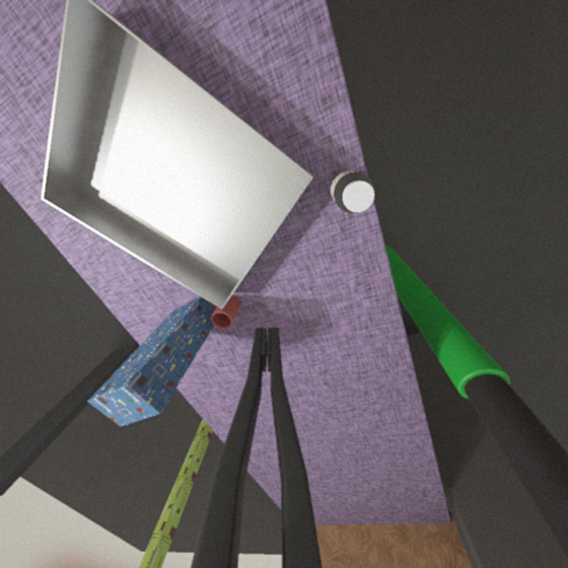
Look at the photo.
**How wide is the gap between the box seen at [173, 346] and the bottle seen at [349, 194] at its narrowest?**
~299 millimeters

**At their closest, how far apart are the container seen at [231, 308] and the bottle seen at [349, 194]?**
~249 millimeters

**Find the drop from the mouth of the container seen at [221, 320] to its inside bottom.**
~51 millimeters

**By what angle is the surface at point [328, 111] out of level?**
~0 degrees

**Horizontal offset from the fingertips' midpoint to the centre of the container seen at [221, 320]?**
~198 millimeters

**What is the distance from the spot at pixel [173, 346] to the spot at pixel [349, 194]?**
~319 millimeters

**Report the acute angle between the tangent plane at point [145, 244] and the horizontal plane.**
~89 degrees

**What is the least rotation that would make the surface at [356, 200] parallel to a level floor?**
~0 degrees

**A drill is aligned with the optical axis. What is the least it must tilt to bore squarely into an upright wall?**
~62 degrees

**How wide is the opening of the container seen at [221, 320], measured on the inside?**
~33 millimeters

